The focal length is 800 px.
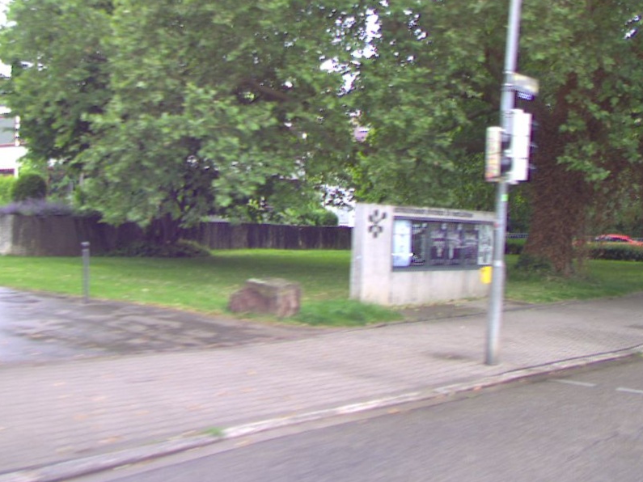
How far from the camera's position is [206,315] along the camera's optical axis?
12771 mm

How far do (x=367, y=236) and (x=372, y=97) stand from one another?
7380mm

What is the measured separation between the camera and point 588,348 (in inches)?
492

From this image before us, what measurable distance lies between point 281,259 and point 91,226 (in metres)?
7.15

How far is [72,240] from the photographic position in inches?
1110

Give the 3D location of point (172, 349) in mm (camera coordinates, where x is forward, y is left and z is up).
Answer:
(9500, 1769, -1257)

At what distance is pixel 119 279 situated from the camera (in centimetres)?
1831

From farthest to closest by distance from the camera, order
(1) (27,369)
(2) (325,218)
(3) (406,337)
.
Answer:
1. (2) (325,218)
2. (3) (406,337)
3. (1) (27,369)

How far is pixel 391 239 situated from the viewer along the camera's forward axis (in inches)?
601

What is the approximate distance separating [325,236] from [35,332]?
3560cm

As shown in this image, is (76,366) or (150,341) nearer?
(76,366)

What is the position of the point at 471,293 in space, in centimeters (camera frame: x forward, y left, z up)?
(1770, -296, -105)

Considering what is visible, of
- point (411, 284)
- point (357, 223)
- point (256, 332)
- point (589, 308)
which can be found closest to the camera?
point (256, 332)

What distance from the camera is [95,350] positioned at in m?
9.00

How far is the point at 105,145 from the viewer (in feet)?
61.0

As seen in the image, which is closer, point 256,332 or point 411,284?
point 256,332

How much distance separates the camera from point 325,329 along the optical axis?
480 inches

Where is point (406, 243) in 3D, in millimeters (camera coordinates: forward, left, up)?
(15838, -1507, -45)

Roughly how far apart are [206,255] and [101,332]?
2038cm

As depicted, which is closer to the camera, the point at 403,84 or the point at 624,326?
the point at 624,326

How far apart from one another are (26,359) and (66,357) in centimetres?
52

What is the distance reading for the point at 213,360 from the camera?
29.9 ft

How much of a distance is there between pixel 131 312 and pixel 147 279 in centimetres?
601
